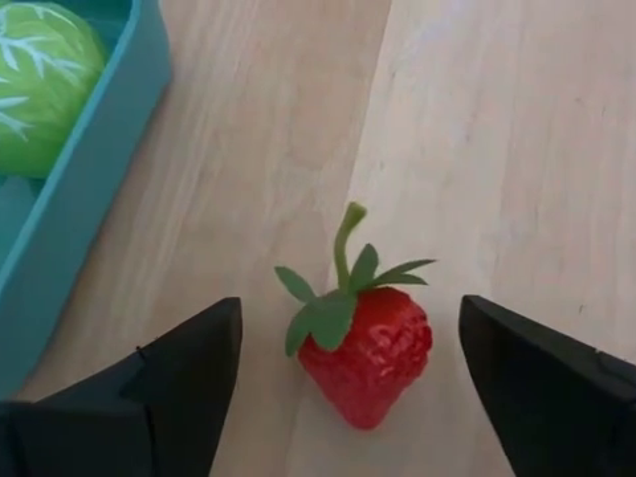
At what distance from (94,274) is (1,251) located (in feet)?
0.101

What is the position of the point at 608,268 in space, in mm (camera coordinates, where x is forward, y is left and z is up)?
(128, -86, -9)

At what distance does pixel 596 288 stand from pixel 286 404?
9.6cm

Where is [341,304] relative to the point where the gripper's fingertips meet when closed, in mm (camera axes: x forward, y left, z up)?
(-15, 3, 5)

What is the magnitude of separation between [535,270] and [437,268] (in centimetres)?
2.9

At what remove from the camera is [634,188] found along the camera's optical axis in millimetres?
137

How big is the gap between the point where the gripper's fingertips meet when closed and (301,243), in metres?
0.031

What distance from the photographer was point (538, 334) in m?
0.081

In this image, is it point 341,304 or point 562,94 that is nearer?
point 341,304

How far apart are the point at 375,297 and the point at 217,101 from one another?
0.301ft

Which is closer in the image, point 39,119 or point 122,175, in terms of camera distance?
point 39,119

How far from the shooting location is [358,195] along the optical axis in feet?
0.447

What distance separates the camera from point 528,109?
14.7cm

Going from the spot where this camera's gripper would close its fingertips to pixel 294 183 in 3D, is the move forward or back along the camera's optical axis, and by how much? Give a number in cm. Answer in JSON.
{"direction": "forward", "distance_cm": 2.8}

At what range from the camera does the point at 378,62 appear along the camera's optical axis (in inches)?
6.03

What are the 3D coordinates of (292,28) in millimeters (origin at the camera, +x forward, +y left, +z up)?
(159, 10, 78)

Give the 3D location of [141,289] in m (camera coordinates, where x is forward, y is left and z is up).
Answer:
(0.126, 0.053, -0.015)

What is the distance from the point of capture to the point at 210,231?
132 mm

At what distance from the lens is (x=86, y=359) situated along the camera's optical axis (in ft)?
0.392

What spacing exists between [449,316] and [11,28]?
138mm

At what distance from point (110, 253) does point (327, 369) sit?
0.257 feet

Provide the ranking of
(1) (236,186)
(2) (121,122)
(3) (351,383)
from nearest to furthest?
(3) (351,383) < (2) (121,122) < (1) (236,186)

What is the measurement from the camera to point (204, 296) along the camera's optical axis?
0.412ft

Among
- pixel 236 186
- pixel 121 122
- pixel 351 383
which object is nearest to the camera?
pixel 351 383

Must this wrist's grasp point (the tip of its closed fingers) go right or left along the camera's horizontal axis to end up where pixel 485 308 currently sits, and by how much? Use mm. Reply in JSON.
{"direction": "right", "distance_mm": 29}

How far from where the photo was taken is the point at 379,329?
3.69 inches
